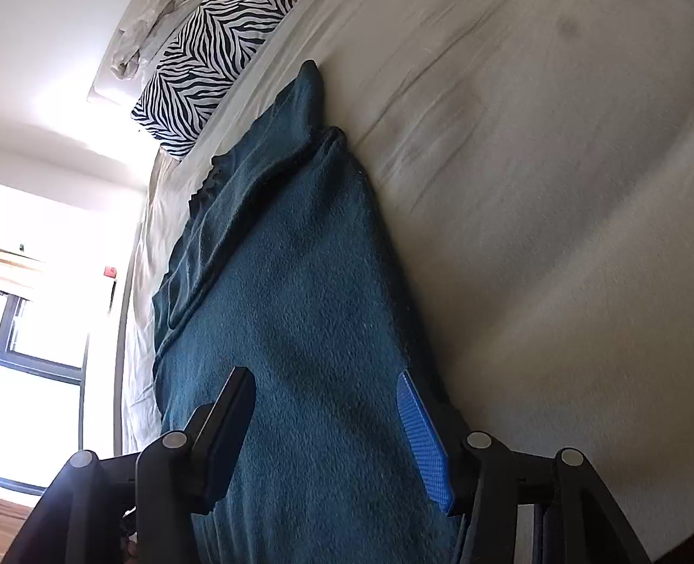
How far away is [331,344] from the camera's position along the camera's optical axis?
201mm

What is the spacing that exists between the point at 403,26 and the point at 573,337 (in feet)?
0.912

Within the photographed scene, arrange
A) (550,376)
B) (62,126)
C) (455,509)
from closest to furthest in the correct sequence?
(455,509)
(550,376)
(62,126)

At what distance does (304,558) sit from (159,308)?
1.680 ft

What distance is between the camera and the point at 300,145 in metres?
0.269

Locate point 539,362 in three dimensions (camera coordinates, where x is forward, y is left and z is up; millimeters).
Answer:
(112, -75, -30)

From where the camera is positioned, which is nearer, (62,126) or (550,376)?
(550,376)

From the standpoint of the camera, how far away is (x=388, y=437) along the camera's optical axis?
15.0 cm

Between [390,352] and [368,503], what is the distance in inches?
3.06

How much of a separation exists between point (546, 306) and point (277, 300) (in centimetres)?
19.7

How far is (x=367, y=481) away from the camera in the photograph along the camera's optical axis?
14.6cm

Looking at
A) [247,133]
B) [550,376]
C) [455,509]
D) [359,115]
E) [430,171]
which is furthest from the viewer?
[247,133]

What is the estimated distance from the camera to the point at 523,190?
13.4 cm

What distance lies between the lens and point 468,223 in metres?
0.154

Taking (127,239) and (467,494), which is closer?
(467,494)

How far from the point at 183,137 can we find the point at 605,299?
103.2 cm

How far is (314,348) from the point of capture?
214mm

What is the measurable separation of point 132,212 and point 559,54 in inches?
103.88

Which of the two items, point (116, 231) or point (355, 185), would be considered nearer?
point (355, 185)

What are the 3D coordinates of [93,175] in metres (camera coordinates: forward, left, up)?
(1.959, 1.928, 0.854)

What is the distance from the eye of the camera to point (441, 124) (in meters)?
0.180

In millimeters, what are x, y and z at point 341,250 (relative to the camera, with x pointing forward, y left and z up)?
(214, 4, 20)

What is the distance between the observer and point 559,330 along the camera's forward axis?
0.110 m
